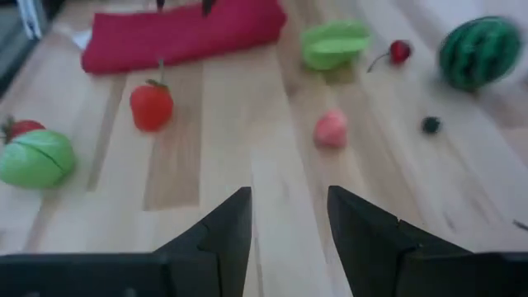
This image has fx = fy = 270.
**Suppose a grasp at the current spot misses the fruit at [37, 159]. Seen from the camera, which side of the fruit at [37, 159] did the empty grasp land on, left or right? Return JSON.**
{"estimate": "right"}

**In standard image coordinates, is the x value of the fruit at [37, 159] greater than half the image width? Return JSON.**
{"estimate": "no"}

